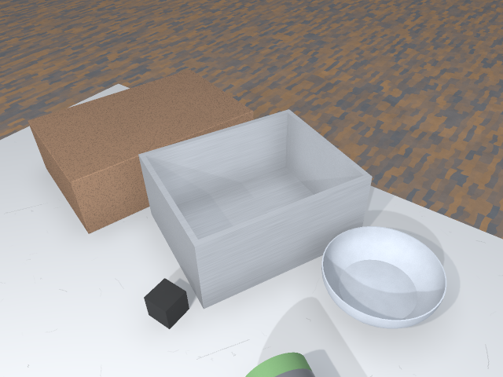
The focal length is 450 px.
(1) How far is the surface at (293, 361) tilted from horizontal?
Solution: 27 degrees.
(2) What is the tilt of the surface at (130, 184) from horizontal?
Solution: 90 degrees.
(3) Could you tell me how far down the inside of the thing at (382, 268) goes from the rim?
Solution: 32 millimeters.
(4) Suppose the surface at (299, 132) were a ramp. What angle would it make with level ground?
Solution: 90 degrees.
